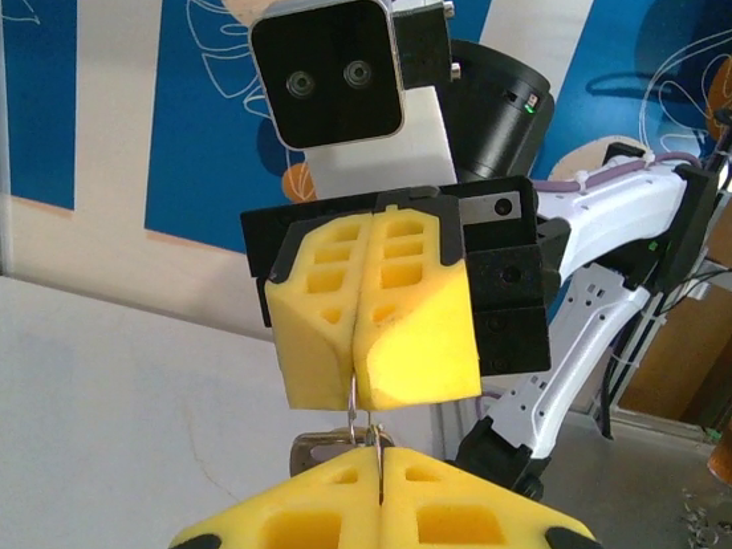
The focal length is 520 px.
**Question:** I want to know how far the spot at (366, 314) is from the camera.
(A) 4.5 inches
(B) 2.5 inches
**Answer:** (A) 4.5 inches

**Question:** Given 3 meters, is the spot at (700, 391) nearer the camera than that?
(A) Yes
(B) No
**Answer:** (A) Yes

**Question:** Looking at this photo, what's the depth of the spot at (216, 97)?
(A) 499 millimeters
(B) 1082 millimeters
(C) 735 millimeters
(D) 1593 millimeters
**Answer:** (C) 735 millimeters

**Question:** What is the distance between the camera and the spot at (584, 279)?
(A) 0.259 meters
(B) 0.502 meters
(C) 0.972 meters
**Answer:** (B) 0.502 meters

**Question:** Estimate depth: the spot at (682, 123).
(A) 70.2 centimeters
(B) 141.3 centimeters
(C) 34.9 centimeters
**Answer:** (A) 70.2 centimeters

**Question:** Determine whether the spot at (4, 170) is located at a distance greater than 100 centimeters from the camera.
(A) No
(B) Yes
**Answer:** (A) No

